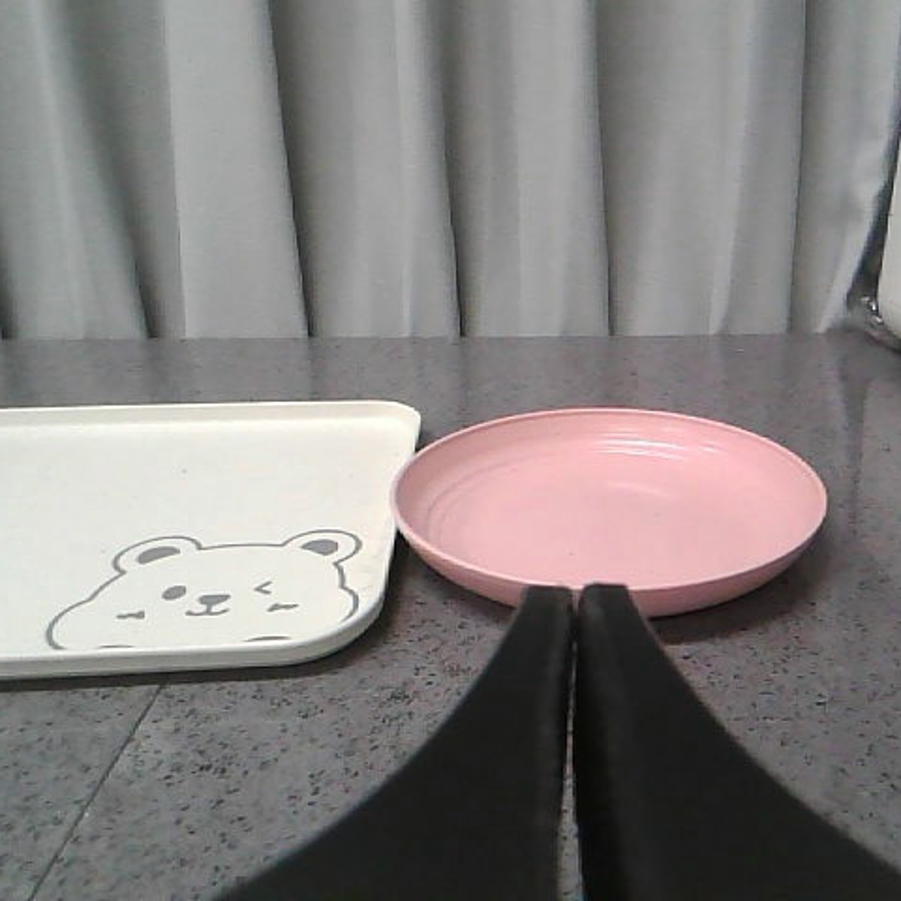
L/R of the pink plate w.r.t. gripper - right
